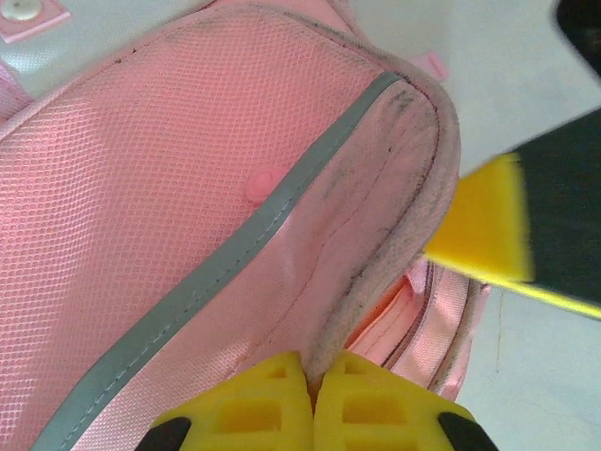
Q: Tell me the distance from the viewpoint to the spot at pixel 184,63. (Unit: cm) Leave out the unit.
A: 13.9
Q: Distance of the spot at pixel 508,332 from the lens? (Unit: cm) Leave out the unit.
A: 31.7
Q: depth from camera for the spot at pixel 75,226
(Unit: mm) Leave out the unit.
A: 127
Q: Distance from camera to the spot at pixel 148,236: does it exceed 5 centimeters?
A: yes
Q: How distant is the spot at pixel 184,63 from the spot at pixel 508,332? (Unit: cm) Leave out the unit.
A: 31.3
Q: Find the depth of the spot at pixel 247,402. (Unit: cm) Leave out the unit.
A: 7.1
